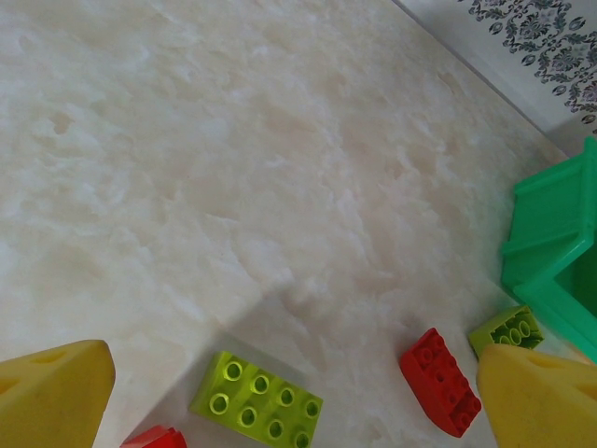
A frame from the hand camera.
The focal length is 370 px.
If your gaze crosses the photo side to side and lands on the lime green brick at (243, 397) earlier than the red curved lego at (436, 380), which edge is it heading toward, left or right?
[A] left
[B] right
[B] right
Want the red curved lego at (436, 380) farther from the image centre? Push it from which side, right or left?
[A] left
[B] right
[A] left
